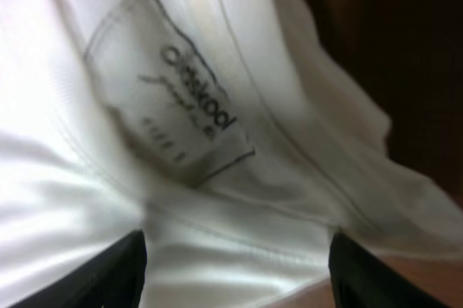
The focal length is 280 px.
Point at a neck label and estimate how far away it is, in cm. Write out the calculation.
Pixel: (180, 109)
Edges: (108, 14), (217, 173)
Apparent size = √((217 − 108)² + (173 − 14)²) = 193 px
Physical size ≈ 6.9 cm
Distance from the camera = focal length × physical size ÷ apparent size = 280 × 6.9 ÷ 193 = 10.0 cm
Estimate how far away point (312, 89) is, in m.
0.099
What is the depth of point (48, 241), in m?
0.119
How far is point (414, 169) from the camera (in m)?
0.110
